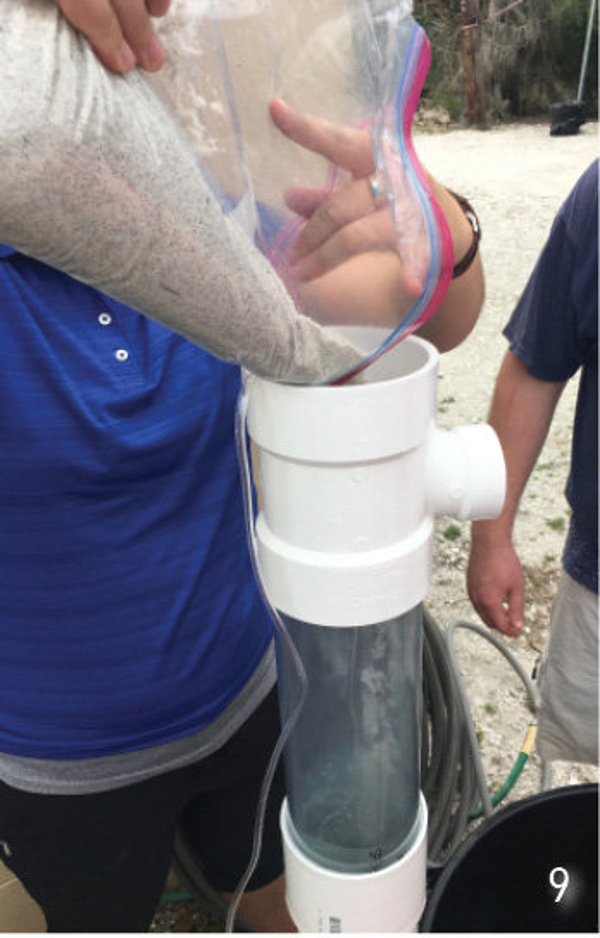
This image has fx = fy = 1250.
Question: Is the pvc pipe assembly at (357, 618) less than 40 centimeters from the camera?
Answer: No.

Question: Can you tell how far the spot at (87, 4) is from the camera (centimetres)? Round it. Just the number.
Answer: 73

Question: Estimate depth: the clear plastic cylinder at (354, 742). I need it in centimetres. Round it. Just the number.
Answer: 96

